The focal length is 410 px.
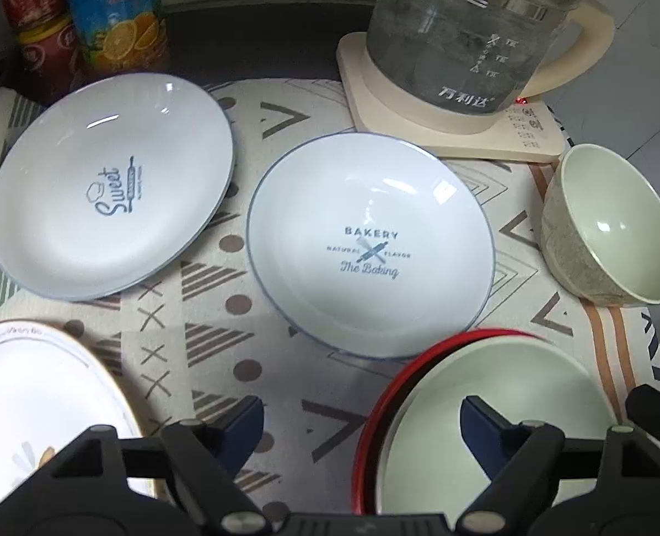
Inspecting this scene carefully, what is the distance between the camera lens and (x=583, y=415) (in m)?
0.197

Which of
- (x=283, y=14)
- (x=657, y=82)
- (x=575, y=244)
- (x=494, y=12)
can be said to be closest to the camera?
(x=494, y=12)

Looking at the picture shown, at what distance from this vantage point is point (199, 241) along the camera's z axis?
0.920 ft

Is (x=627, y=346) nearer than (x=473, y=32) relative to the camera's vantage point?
No

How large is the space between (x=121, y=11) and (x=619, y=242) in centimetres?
47.9

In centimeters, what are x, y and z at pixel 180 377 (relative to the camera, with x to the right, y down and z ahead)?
(-9.6, 6.7, 24.2)

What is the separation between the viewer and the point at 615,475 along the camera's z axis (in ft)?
0.194

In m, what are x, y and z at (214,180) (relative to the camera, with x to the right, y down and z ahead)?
(-0.079, -0.060, 0.271)

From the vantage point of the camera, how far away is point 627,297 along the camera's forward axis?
9.58 inches

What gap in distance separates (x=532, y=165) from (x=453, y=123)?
0.115 meters

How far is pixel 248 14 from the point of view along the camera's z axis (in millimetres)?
349

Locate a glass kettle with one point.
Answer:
(478, 26)

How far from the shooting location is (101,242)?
267mm

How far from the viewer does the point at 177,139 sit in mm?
299

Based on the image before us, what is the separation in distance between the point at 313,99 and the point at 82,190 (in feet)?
0.688

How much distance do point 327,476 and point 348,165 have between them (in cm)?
21.9

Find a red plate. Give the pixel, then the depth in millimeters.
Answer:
(369,450), 173 millimeters

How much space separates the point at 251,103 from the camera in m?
0.334

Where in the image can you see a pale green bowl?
[500,406]

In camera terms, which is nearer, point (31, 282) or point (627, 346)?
point (31, 282)
